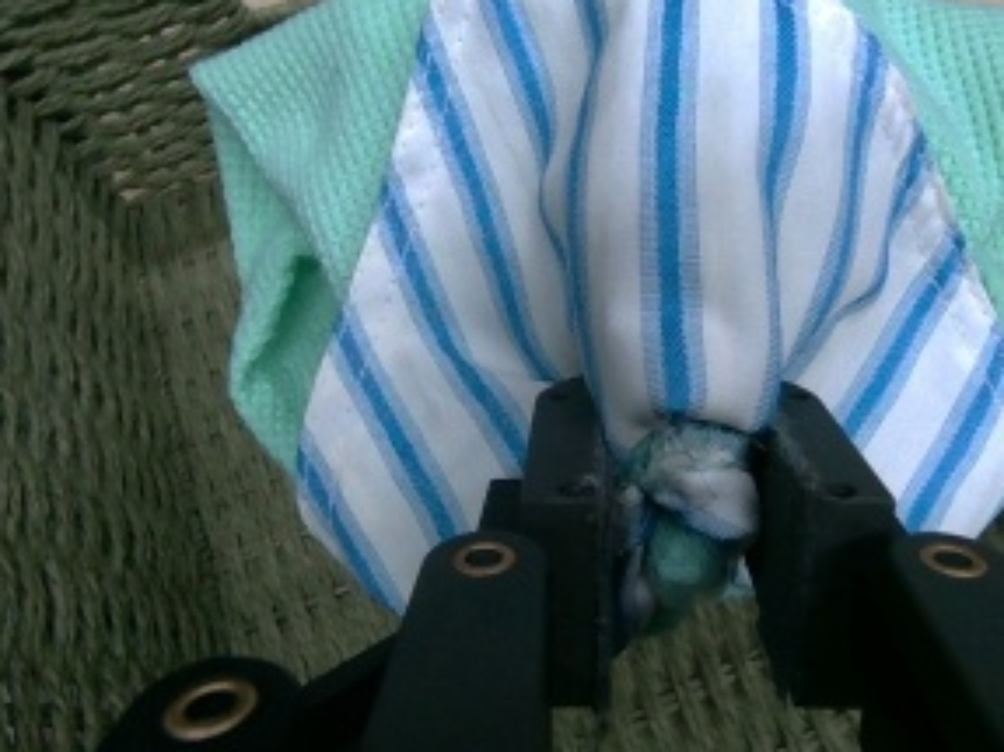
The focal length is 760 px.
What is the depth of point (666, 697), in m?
0.241
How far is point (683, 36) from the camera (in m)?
0.085
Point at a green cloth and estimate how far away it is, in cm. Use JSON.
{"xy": [302, 89], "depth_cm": 11.6}
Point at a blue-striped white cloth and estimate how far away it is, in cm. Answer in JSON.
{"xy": [662, 225], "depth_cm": 8.5}
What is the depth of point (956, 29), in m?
0.114
